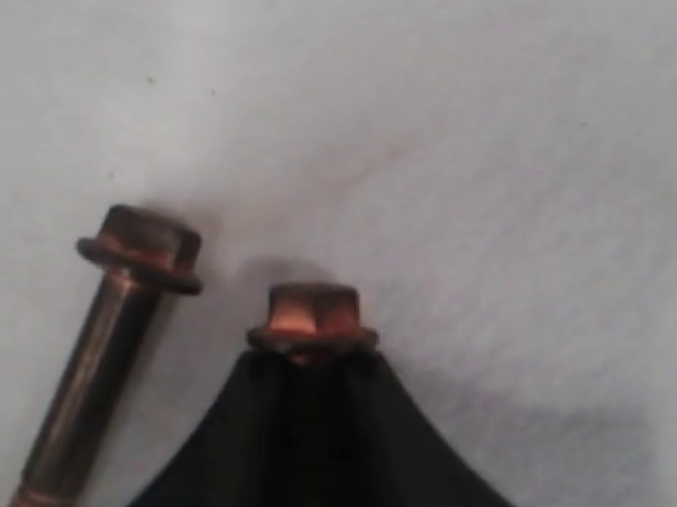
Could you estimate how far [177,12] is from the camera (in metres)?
0.120

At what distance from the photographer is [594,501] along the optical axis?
4.86 inches

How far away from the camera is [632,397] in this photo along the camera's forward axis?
124 mm

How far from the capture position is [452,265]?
4.81 inches

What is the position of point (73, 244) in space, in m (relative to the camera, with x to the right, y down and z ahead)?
(-0.042, -0.001, 0.118)

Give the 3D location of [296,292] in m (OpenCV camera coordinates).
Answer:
(-0.006, 0.006, 0.108)

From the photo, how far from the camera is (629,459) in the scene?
0.406ft

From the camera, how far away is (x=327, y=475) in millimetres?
107

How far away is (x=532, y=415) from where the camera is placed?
0.123m

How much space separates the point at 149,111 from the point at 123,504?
6.2 cm

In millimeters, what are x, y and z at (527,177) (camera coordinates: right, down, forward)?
(31, -12, 123)

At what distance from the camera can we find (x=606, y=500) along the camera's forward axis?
0.405ft

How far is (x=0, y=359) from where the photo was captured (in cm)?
11.7

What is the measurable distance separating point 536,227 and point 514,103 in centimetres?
2.1

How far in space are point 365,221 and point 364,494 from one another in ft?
0.147

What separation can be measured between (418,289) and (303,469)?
3.4cm

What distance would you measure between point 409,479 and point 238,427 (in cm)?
2.2
